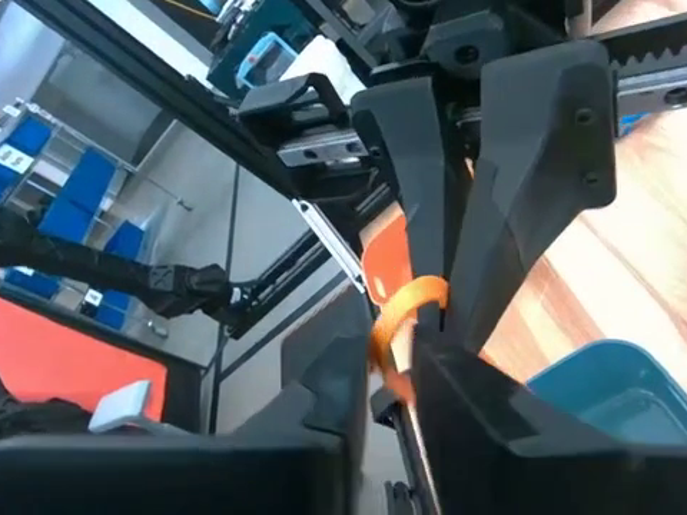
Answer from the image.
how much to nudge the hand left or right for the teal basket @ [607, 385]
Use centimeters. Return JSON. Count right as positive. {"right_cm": 16.3}
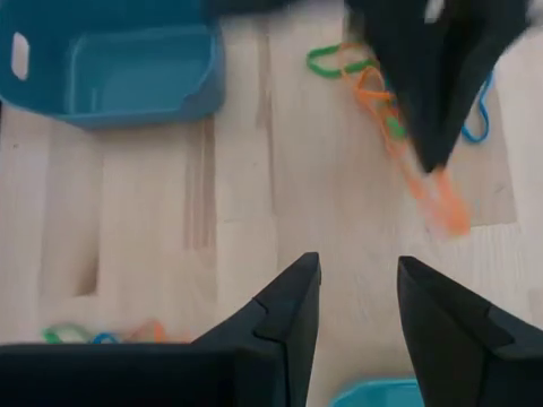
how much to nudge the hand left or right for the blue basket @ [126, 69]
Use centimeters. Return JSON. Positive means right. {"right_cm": -18.2}
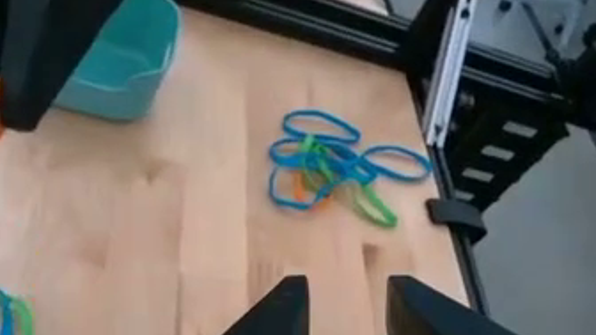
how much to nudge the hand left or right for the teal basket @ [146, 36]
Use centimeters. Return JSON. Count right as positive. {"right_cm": -13.4}
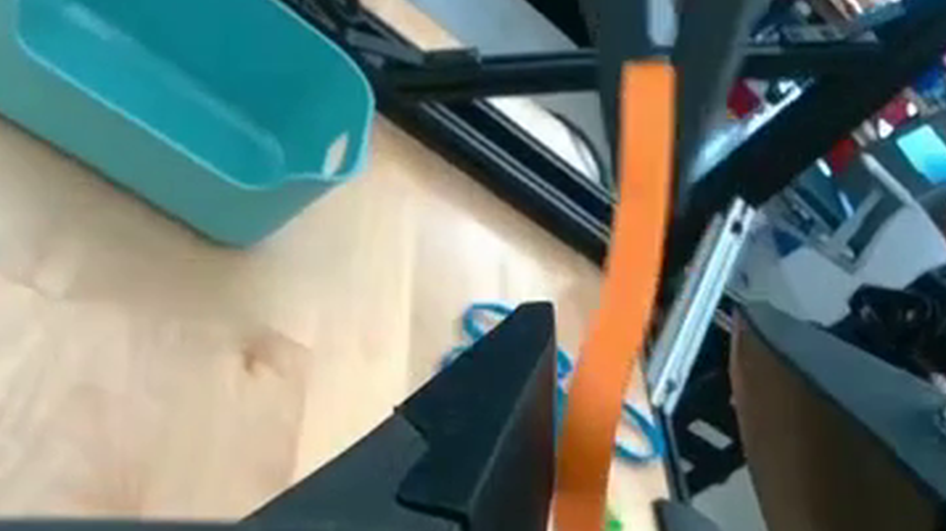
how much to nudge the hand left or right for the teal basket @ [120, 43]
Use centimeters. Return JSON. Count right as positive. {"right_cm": -20.7}
